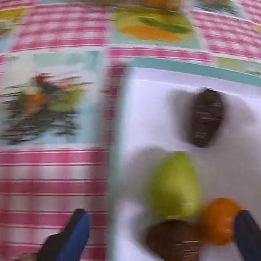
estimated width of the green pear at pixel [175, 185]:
3.6 cm
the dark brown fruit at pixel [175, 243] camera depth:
14.5 cm
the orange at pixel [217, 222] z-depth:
15.6 cm
